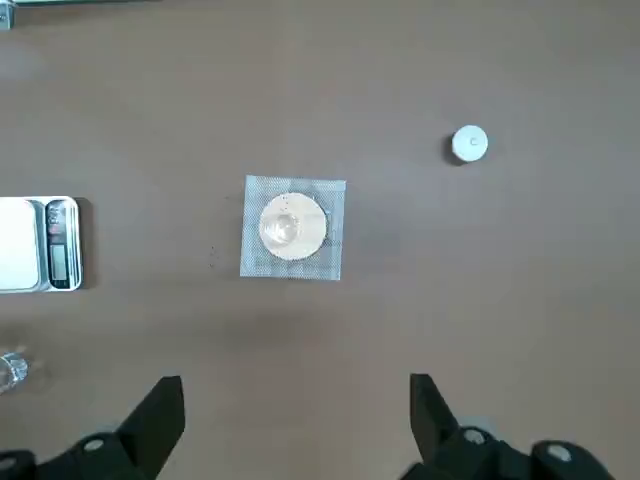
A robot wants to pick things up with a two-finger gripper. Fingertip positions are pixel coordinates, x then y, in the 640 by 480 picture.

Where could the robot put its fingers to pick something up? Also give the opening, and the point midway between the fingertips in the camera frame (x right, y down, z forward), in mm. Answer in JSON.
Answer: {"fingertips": [[454, 125], [477, 166]], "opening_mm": 71, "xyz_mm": [218, -144, 582]}

